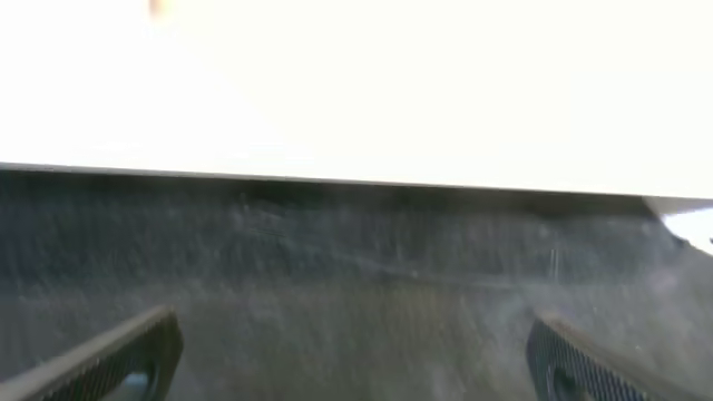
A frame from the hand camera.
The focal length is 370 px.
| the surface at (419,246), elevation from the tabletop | 0.0 in |
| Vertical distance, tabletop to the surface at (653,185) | 3.3 in |
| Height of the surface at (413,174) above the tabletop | 3.3 in |
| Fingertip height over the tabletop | 6.1 in |
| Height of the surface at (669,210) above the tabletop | 0.7 in |
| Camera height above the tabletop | 9.8 in |
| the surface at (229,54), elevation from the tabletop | 3.3 in |
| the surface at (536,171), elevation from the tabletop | 3.3 in |
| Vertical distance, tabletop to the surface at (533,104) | 3.3 in |
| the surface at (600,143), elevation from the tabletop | 3.3 in |
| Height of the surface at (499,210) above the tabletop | 0.0 in |
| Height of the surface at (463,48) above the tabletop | 3.3 in |
